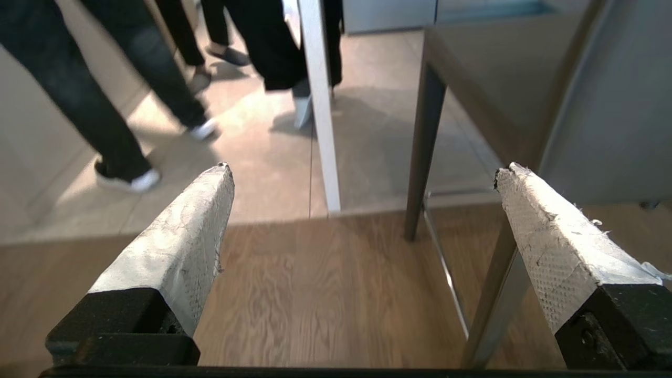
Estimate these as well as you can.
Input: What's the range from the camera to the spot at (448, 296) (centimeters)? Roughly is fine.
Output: approximately 82 cm
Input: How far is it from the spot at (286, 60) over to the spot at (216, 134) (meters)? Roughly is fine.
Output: approximately 0.47 m
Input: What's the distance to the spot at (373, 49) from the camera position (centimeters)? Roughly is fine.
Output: approximately 201 cm
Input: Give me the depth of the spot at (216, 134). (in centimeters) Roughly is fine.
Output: approximately 145 cm
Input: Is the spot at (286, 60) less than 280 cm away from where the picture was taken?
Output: yes
